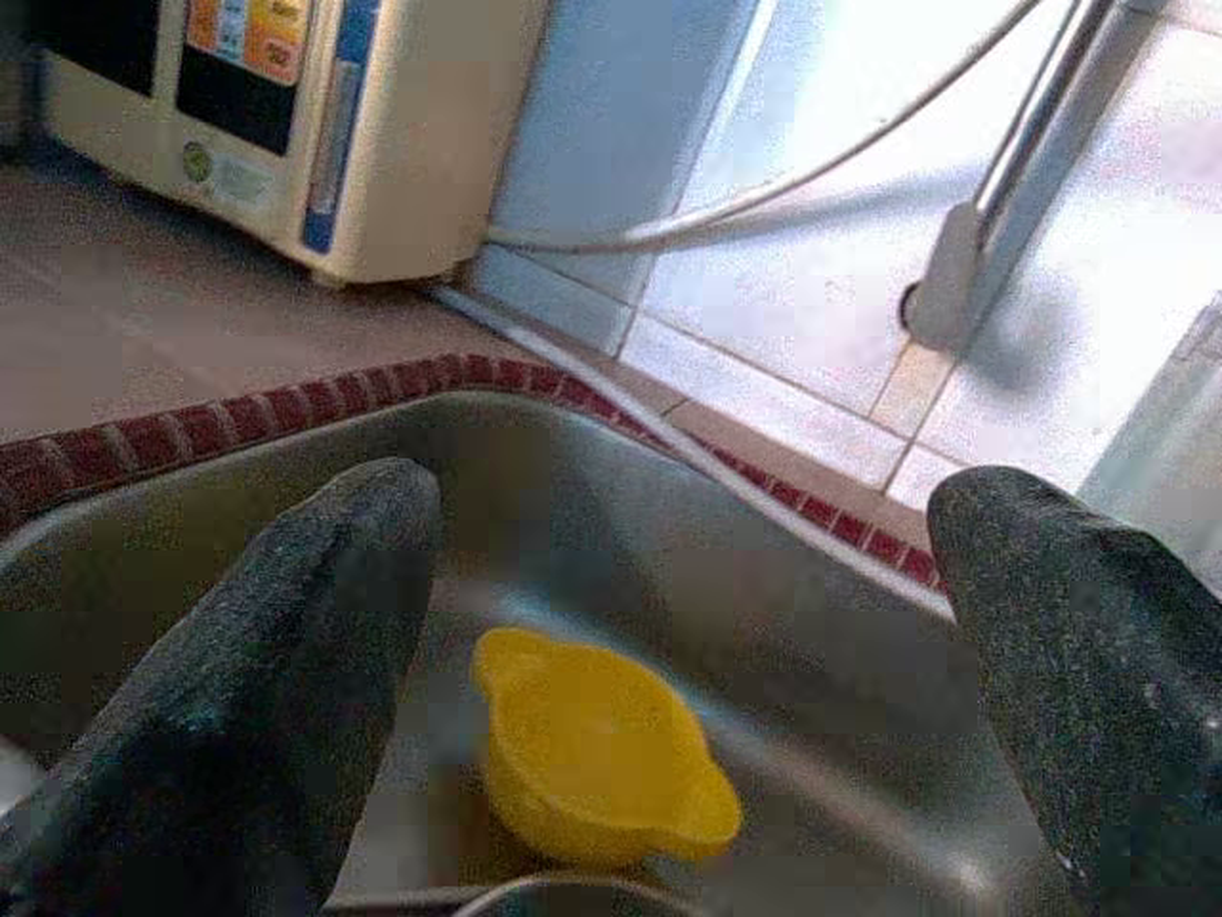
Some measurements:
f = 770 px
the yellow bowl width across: 104 mm
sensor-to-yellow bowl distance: 333 mm
